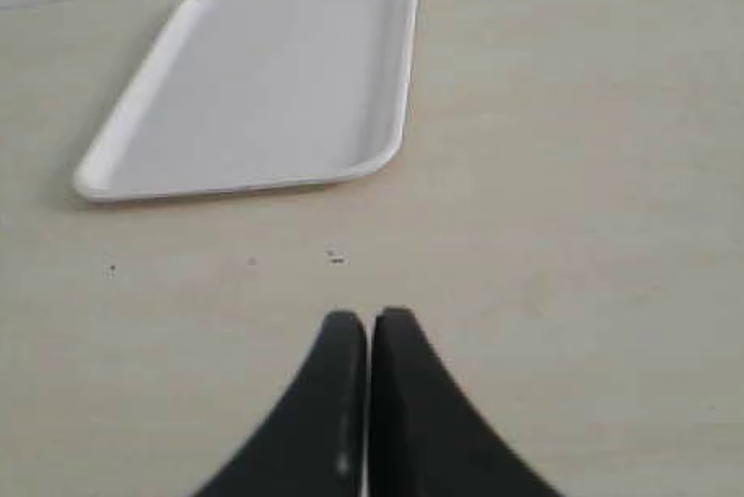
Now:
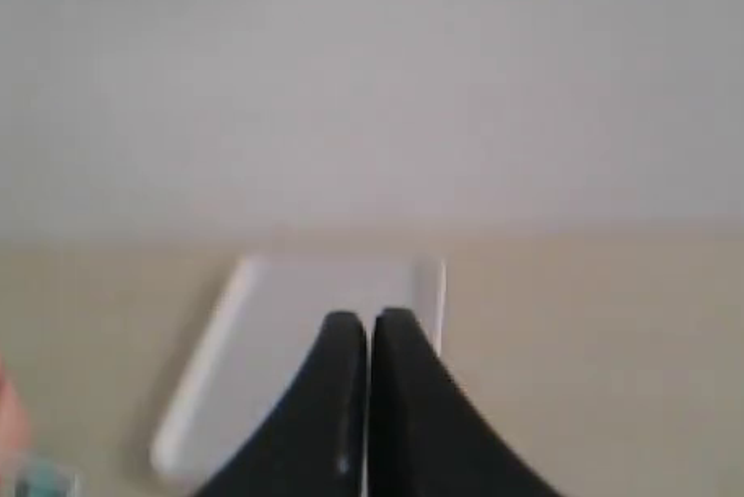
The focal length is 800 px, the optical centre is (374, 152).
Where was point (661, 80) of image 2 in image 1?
out of view
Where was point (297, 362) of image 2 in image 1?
[248, 83]
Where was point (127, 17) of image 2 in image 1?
out of view
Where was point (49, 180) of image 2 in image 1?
out of view
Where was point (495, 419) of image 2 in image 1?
[481, 98]
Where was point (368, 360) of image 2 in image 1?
on the gripper
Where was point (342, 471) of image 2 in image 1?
on the gripper
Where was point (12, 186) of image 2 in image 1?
out of view
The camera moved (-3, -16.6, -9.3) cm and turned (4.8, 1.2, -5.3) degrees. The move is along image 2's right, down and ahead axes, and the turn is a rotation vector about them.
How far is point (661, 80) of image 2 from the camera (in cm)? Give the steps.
Same point in image 1: out of view, so can't triangulate
Depth by eye ~ 64.8 cm
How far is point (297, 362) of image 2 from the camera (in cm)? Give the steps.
Same point in image 1: (248, 83)
Lens distortion: small
With the camera's turn undone = (248, 83) rotated by (-4.8, -1.2, 5.3) degrees = (235, 138)
Disparity in y = 138 - 362 = -224 px
Pixels from centre = 138 - 152 = -14 px
Depth = (focal length * move down - pixels from centre * move ahead) / disparity = (800 * (-16.6) - (-14) * (-9.3)) / (-224) = (-13280 - 130.2) / (-224) = -13410.2 / (-224) = 59.9 cm
